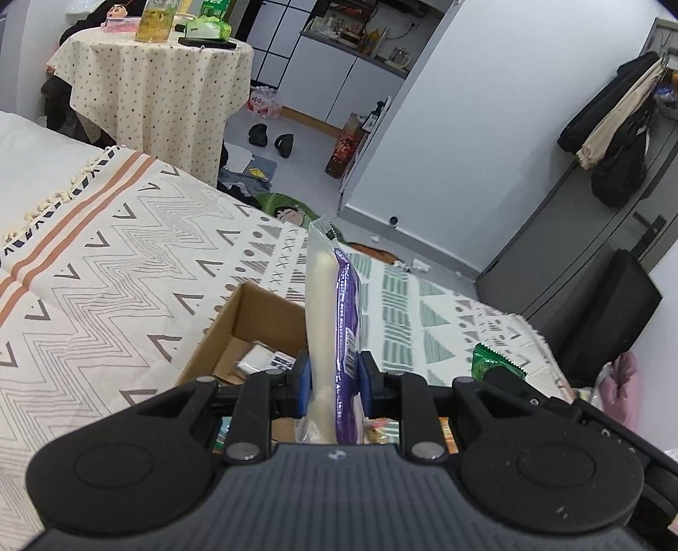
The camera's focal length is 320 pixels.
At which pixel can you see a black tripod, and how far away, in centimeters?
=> Not in view.
How far is the tall purple-and-white snack packet at pixel [335, 305] from where the picture was taken (centimeters)? No need to be exact.
=> 14
Let me check the distance from the spot at [487, 54] to the spot at [498, 205]. Measure in centimeters. No need to be exact.
=> 77
80 centimetres: is the open cardboard box at pixel [246, 322] farther than that from the camera? True or false?
=> False.
Check which of the spot at [399, 63] and the spot at [374, 184] is farther from the camera.
=> spot at [399, 63]
At which pixel can you see the dotted cloth, and how far away, in centimeters?
=> [157, 89], 52 centimetres
